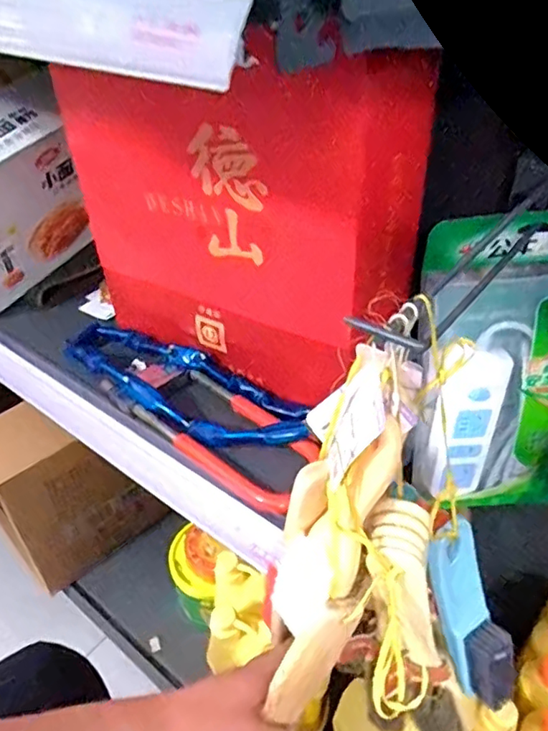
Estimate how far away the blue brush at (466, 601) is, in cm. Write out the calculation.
Edge pixels: (440, 535), (501, 706)
Real size across the view ≈ 12.7 cm
Size in the image = √((501 - 440)² + (706 - 535)²) = 182 px
Focal length ≈ 570 px
Distance from the camera = focal length × real size / size in the image = 570 × 12.7 / 182 = 39.8 cm
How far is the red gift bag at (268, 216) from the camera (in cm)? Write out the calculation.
Edge pixels: (51, 79), (438, 79)
Real size across the view ≈ 37.4 cm
Size in the image = 438 - 51 = 387 px
Distance from the camera = focal length × real size / size in the image = 570 × 37.4 / 387 = 55.1 cm
